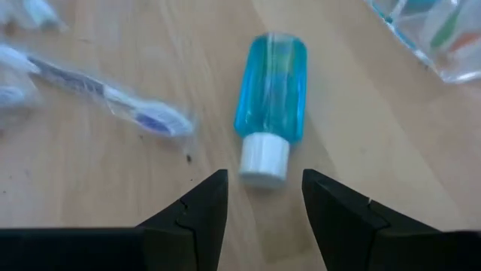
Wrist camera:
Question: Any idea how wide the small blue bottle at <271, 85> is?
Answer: 3.5 centimetres

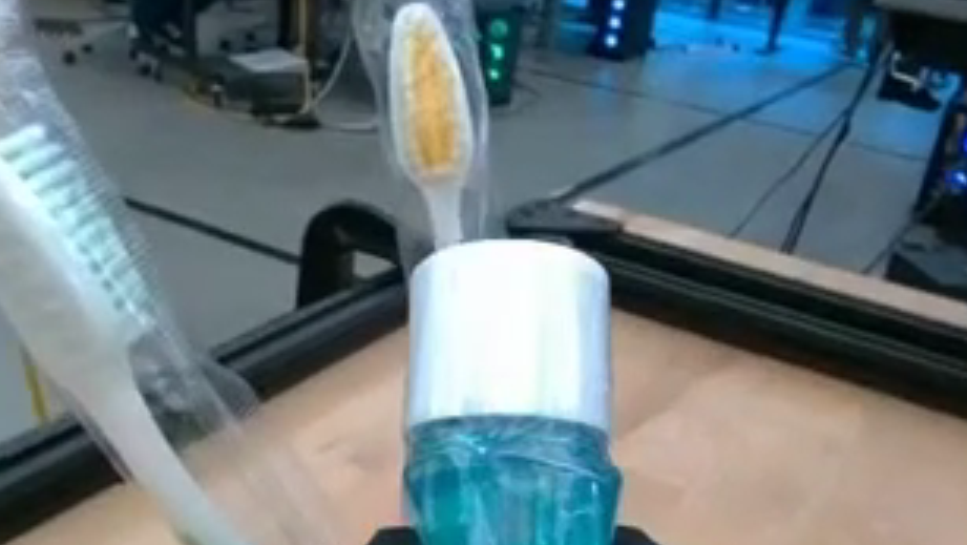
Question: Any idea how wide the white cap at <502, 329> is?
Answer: 2.0 centimetres

